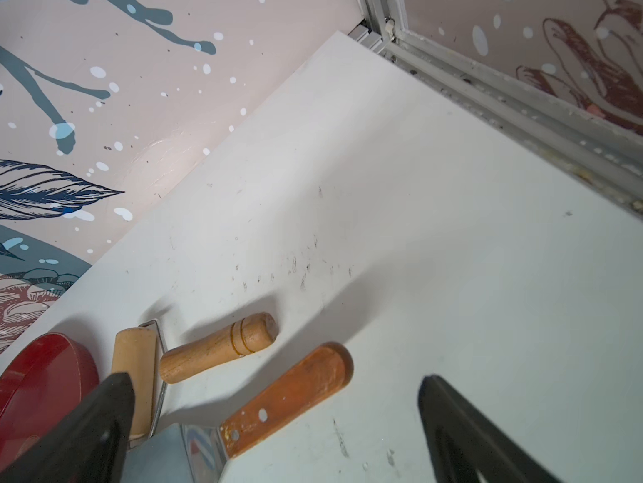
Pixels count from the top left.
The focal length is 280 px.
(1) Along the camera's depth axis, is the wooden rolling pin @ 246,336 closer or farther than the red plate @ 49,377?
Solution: closer
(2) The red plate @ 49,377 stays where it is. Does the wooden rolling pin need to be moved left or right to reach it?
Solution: left
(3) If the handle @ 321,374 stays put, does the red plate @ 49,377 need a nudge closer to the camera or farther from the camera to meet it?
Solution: closer
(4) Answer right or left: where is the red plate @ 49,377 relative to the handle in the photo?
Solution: left
